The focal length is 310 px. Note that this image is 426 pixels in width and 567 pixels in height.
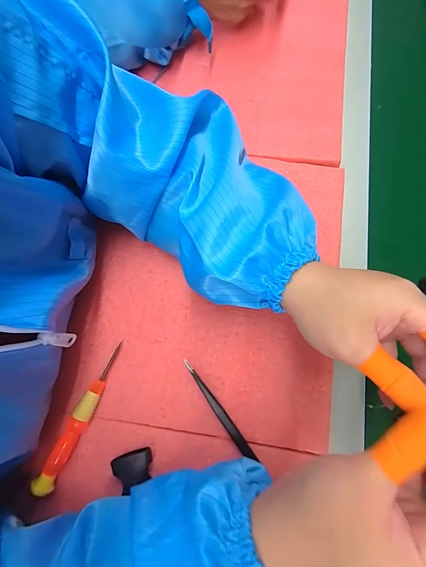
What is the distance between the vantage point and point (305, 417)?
0.257 m

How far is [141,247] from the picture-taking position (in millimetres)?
310

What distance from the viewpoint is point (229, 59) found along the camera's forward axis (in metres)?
0.355

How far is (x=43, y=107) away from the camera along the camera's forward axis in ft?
0.603

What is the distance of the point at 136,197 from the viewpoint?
23.7 centimetres

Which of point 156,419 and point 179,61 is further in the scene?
point 179,61

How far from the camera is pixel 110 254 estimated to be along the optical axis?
1.016 feet

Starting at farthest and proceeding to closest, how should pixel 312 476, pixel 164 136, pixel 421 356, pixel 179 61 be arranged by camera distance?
pixel 179 61
pixel 164 136
pixel 421 356
pixel 312 476

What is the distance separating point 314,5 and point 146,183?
35.4cm

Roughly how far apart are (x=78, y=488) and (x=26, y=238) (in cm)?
19.4

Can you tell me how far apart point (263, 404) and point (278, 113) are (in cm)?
30.2

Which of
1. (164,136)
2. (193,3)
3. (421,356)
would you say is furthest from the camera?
(193,3)

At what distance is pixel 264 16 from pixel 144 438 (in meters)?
0.502

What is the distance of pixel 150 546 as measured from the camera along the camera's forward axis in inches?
7.67

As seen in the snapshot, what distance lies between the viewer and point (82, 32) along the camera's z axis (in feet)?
0.646

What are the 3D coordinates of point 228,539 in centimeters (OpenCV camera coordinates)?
(1.0, 13.9, 18.1)

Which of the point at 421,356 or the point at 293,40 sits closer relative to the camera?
the point at 421,356

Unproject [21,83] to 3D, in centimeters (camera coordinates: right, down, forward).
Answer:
(-10.5, -11.2, 17.3)

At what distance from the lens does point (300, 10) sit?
35.7 cm

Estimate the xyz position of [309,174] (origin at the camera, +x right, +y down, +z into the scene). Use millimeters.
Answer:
(104, -118, 309)

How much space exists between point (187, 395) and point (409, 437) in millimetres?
170

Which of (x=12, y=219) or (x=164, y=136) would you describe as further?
(x=164, y=136)

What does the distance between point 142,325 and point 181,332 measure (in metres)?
0.037
